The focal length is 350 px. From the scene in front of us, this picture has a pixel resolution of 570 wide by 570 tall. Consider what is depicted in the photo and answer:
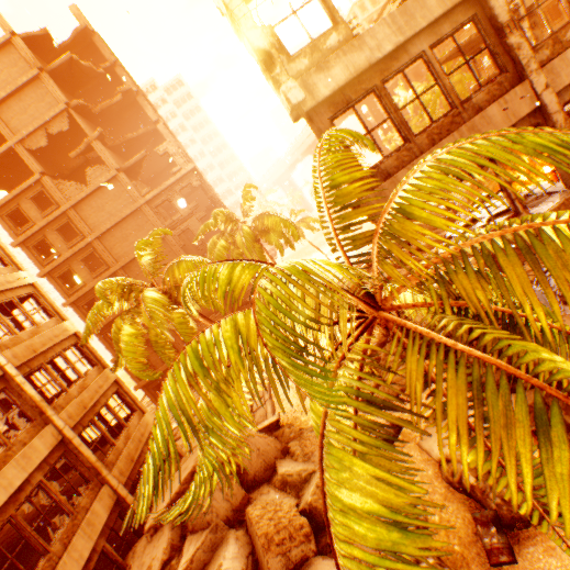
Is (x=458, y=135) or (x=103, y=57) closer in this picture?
(x=458, y=135)

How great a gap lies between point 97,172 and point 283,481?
2771cm

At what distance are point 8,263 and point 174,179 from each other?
15.3 meters

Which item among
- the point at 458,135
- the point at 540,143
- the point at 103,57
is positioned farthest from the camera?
the point at 103,57

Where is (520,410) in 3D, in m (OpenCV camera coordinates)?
(1.52, 0.80, 2.30)

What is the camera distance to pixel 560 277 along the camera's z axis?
2.88 metres

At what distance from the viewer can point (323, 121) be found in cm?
788

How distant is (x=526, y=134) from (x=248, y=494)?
39.0 ft

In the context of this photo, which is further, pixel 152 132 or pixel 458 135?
pixel 152 132

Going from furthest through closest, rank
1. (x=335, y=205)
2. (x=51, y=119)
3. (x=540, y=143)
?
(x=51, y=119)
(x=335, y=205)
(x=540, y=143)

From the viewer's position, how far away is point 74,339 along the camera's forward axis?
1693cm

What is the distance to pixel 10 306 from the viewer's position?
661 inches

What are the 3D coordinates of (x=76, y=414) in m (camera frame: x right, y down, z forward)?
(-8.16, 5.03, 14.02)

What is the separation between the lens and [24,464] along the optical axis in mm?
10984

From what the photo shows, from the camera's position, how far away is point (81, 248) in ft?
96.0

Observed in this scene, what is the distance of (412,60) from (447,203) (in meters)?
7.05

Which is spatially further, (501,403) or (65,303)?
(65,303)

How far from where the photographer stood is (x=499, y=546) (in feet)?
24.3

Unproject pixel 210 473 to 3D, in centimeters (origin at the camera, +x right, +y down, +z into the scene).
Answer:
(-97, 244, 468)

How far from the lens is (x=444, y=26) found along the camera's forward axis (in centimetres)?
782

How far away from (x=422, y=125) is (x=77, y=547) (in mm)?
58788

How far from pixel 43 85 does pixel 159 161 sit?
1239 centimetres

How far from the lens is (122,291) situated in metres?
15.5
